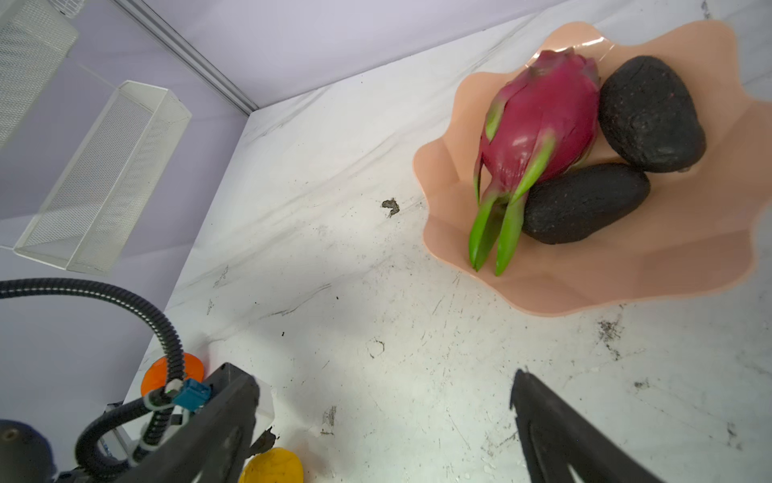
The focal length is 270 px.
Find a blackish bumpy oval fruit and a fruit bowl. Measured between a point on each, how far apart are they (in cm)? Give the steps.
Blackish bumpy oval fruit: pixel (580, 202), depth: about 21.3 cm
Fruit bowl: pixel (676, 248), depth: about 18.4 cm
Difference in the image plane: about 5.6 cm
Depth difference = 21.3 - 18.4 = 2.9 cm
Distance = sqrt(difference in the image plane^2 + depth difference^2) = sqrt(5.6^2 + 2.9^2) = 6.3 cm
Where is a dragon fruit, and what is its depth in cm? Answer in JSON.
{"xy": [540, 128], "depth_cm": 21.1}
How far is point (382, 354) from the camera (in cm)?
30.3
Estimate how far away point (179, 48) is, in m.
0.605
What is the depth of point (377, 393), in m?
0.290
